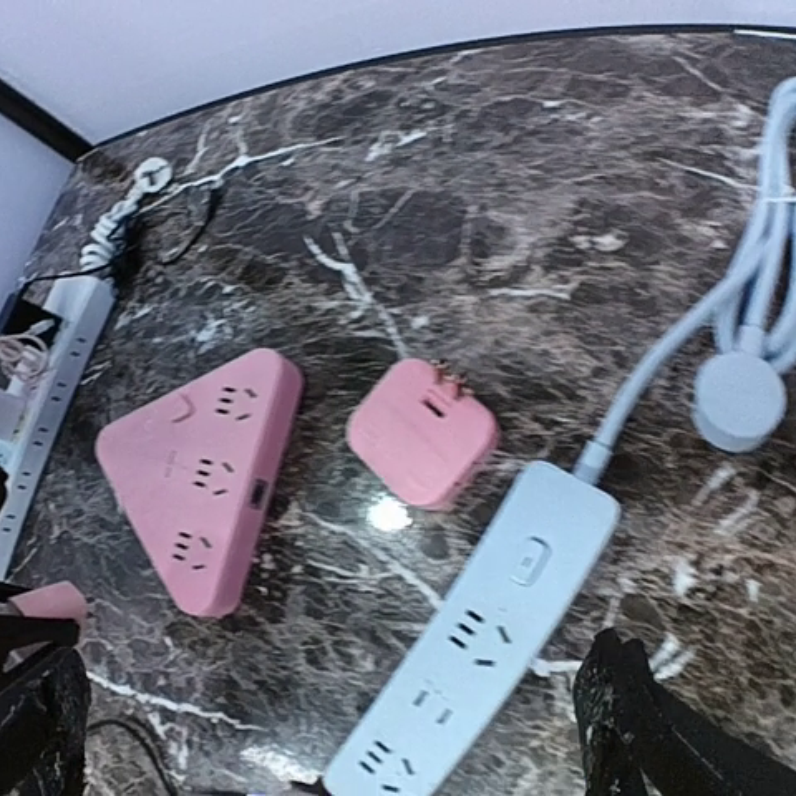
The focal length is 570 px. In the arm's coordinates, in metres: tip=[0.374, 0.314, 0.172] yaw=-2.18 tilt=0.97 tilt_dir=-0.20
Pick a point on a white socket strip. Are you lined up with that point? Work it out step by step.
White socket strip: pixel (549, 531)
Going straight down, the gripper lands at: (504, 651)
Offset right in the picture ≈ 0.022 m
Offset up in the picture ≈ 0.044 m
Picture right, in the arm's axes = (cos(yaw), sin(yaw)) = (cos(-2.18), sin(-2.18)) = (-0.572, -0.820)
Picture up, in the arm's axes = (-sin(yaw), cos(yaw)) = (0.820, -0.572)
Move = offset right × picture right + offset up × picture up = 0.022 × (-0.572, -0.820) + 0.044 × (0.820, -0.572) = (0.023, -0.043) m
Goal = tip + move = (0.374, 0.314) + (0.023, -0.043) = (0.397, 0.271) m
Length of the move = √(0.023² + (-0.043)²) = 0.049 m
Lined up (within 0.02 m)? 0.049 ≥ 0.02, so no
